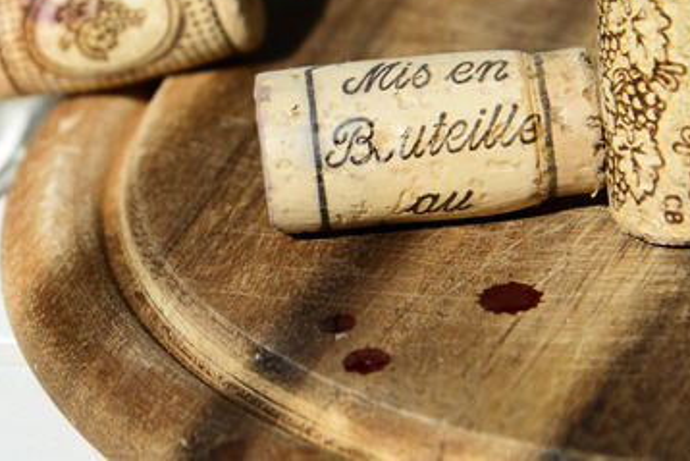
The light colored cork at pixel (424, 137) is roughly 0.02m across.
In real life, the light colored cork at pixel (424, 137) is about 0.04m long.
